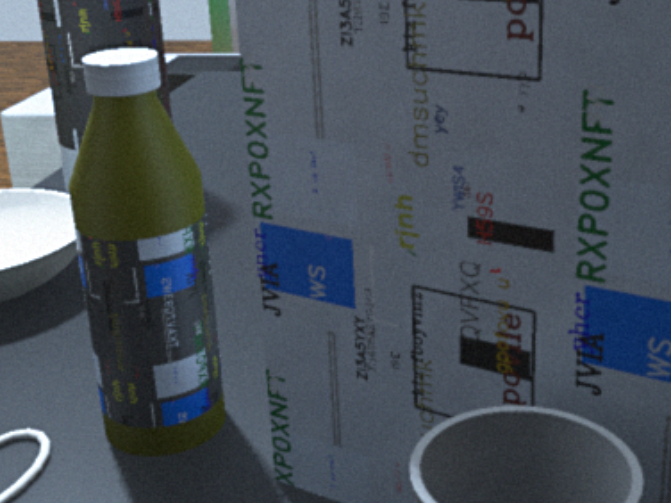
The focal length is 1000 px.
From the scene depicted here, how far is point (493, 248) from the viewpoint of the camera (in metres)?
0.331

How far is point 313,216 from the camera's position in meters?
0.368

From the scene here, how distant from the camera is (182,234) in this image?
0.421 metres

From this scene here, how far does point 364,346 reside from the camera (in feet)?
1.237

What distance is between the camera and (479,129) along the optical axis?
318 mm

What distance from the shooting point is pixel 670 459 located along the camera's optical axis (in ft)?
1.065

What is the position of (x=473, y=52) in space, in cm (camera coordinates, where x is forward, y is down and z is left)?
(30.9, -6.2, -4.3)

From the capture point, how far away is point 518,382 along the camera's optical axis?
0.345 m

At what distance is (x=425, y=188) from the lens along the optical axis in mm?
337

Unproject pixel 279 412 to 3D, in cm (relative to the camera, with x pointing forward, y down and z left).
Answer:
(41.5, 6.6, 2.3)

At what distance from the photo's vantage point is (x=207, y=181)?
79.6 centimetres
